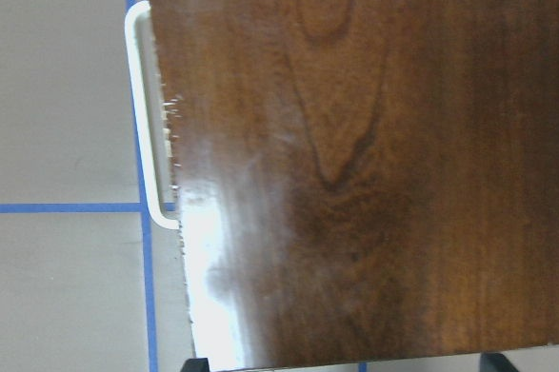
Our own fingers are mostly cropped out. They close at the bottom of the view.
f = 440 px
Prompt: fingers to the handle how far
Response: approx. 288 millimeters

